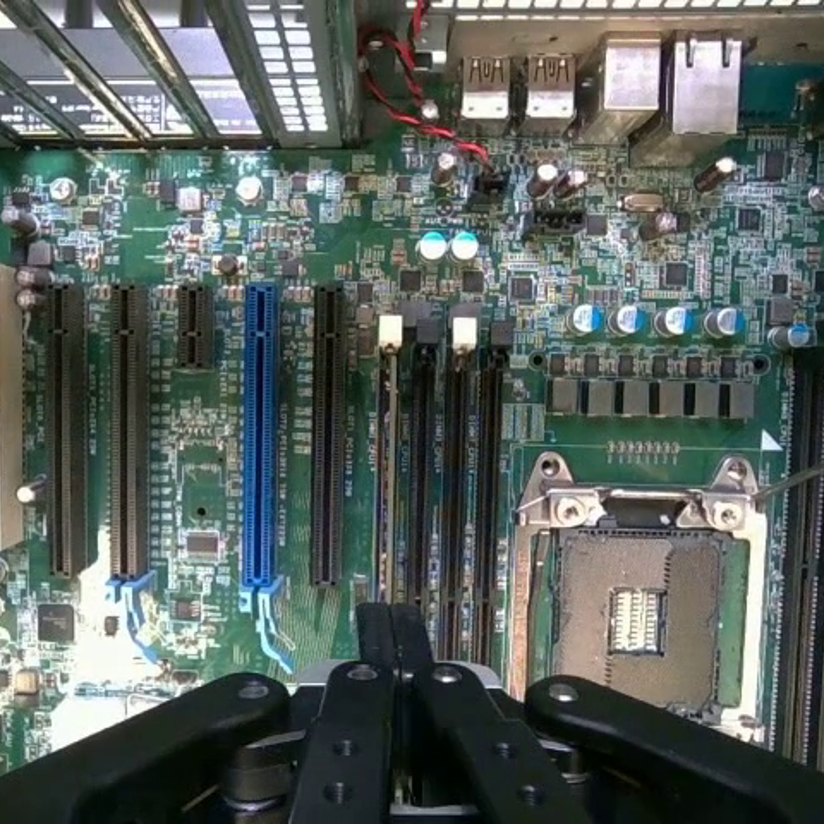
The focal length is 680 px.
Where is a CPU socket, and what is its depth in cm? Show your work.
Pixel: (639, 593)
Edges: (512, 588), (762, 598)
Span in the image = √((762 − 512)² + (598 − 588)²) = 250 px
Real span ≈ 7.6 cm
Distance from the camera = focal length × real span ÷ span in the image = 680 × 7.6 ÷ 250 = 20.7 cm
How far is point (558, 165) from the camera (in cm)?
20.0
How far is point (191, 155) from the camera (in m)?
0.206
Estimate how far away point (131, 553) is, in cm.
20.8
